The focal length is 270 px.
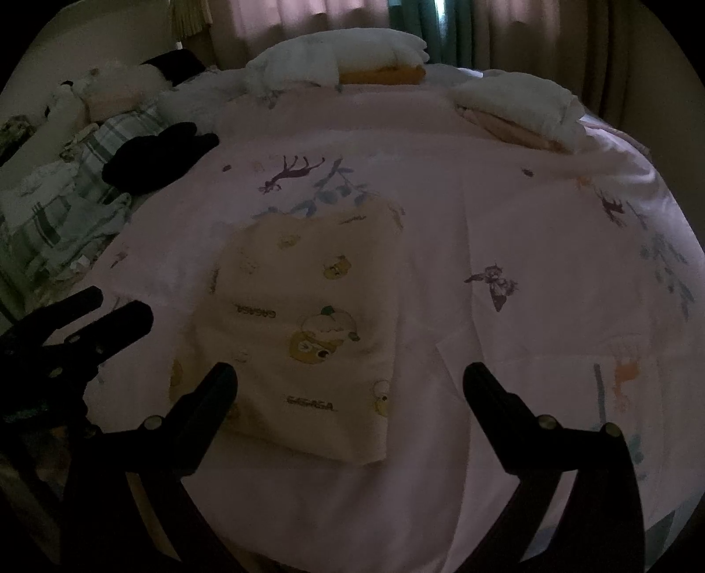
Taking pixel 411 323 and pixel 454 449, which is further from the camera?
pixel 411 323

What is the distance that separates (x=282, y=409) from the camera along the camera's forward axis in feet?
0.548

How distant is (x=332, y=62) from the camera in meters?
0.521

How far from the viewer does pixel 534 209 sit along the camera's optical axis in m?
0.300

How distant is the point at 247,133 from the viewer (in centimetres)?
62.1

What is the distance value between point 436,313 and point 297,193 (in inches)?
10.65

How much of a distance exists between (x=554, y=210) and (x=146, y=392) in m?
0.547

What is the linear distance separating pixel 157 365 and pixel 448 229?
35.0cm

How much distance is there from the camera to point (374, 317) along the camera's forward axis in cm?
19.5

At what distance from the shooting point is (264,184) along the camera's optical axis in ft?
1.364

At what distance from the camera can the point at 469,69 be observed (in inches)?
31.17

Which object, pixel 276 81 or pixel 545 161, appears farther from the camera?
pixel 276 81

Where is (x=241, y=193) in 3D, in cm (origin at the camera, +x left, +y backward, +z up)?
(18.3, -41.1, 16.0)

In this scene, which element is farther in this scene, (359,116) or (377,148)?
(359,116)

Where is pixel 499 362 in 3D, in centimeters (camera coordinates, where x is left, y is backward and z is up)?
(-11.9, -18.9, -5.9)

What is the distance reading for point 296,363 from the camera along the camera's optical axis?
0.185 metres

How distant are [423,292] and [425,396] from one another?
0.315 feet

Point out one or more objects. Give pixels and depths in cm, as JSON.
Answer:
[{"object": "cream garment", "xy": [304, 326], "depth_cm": 20.1}]
